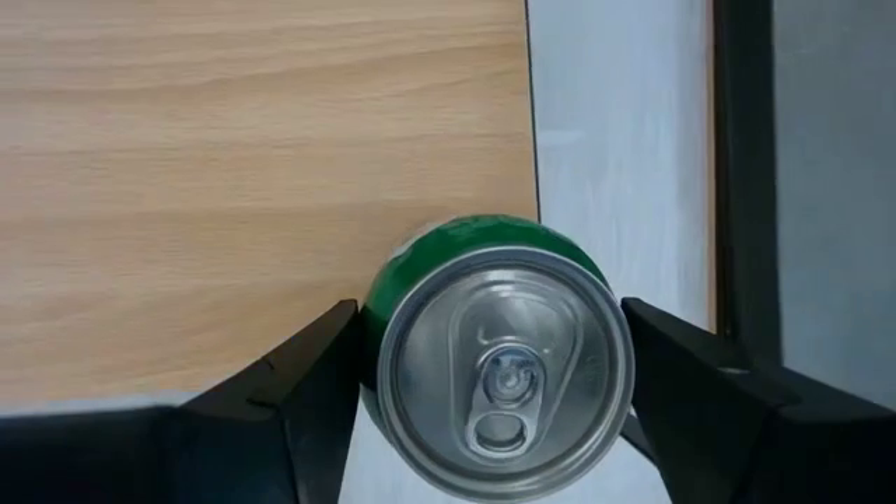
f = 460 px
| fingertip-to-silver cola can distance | 28 mm |
